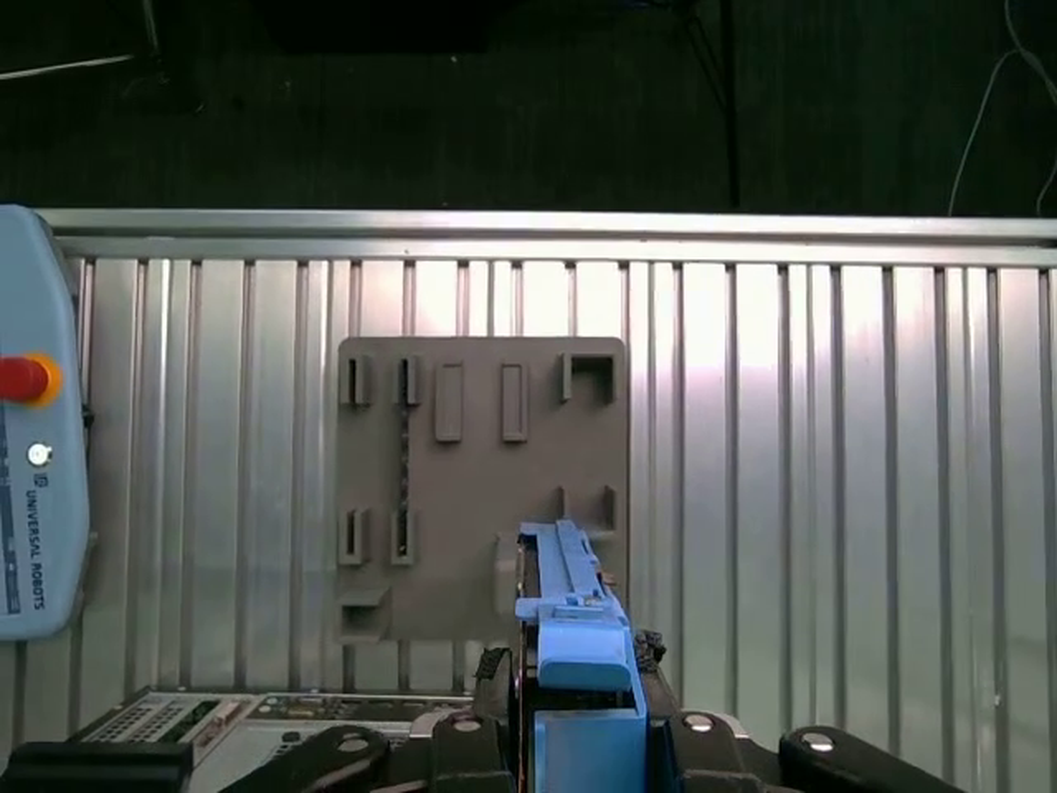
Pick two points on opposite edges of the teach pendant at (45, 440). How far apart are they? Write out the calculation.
Real size ≈ 28.1 cm
Endpoints: (45, 222), (45, 636)
Size in pixels = 636 - 222 = 414 px
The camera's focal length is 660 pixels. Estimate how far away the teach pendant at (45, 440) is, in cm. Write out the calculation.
Depth = focal length × real size / size in pixels = 660 × 28.1 / 414 = 44.8 cm
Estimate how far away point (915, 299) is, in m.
0.484
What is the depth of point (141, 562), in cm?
47.0
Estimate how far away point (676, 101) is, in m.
1.308
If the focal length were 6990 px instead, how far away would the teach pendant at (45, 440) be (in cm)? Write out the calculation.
Depth = focal length × real size / size in pixels = 6990 × 28.1 / 414 = 474.4 cm
